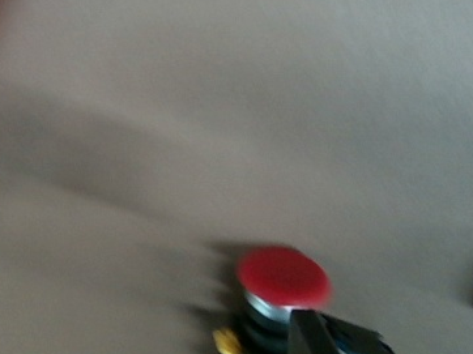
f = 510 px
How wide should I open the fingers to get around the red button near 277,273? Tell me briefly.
Just about 3.9 cm.
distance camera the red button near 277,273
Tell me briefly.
Roughly 22.0 cm.
